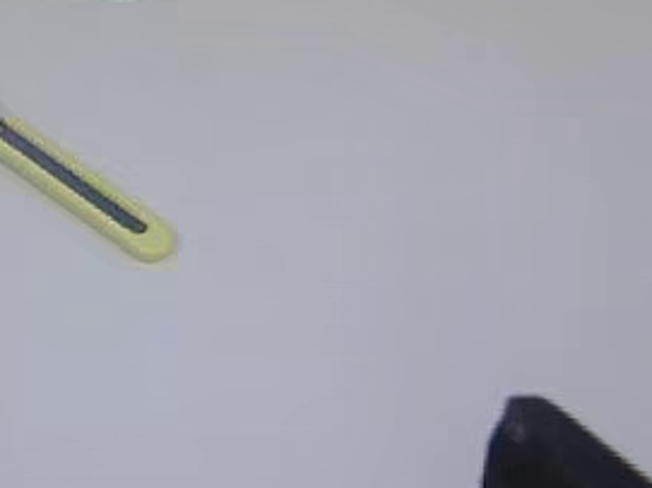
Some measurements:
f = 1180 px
[request] Do you think the spot at pixel 559,73 or the spot at pixel 415,441 is closer to the camera?
[reply] the spot at pixel 415,441
[request] distance from the spot at pixel 415,441 to the spot at pixel 241,37, in metres? A rough figure will do.
[reply] ~0.18 m
[request] which one closer to camera, the spot at pixel 643,85 or the spot at pixel 583,481?
[reply] the spot at pixel 583,481
[request] I need to know which is nearer the camera, the spot at pixel 111,248 or the spot at pixel 241,37.
[reply] the spot at pixel 111,248
